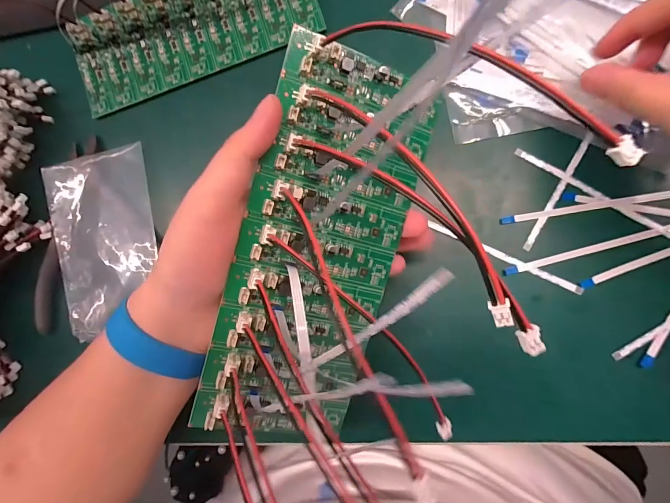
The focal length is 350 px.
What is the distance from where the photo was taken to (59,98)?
10.69 inches

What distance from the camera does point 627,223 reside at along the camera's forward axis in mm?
228

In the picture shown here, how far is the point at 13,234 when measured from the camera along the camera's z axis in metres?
0.235

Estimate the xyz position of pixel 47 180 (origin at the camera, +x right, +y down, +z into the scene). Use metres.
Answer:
(-0.218, -0.053, 0.246)

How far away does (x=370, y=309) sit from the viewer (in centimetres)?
19.3

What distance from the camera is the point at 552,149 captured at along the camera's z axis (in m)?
0.234

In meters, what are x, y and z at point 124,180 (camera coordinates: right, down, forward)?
(-0.158, -0.053, 0.247)

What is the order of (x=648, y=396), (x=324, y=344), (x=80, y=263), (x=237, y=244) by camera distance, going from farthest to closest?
(x=80, y=263), (x=648, y=396), (x=324, y=344), (x=237, y=244)

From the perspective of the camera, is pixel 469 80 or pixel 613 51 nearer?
pixel 613 51

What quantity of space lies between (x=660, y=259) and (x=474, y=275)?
0.353 feet

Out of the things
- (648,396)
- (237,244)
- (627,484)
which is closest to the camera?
(237,244)

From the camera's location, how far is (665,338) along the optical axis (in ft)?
0.719

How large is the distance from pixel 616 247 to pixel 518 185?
0.224 ft

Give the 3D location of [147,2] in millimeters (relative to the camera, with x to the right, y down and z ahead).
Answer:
(-144, -191, 251)

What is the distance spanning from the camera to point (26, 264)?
0.246 meters

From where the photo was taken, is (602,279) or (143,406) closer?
(143,406)

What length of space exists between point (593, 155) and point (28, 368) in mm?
453

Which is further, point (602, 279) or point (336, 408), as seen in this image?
point (602, 279)

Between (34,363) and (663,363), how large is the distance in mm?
434

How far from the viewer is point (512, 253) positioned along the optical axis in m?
0.232

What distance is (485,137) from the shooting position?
0.238 m

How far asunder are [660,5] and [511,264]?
0.463ft

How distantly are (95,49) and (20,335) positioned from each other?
234 mm
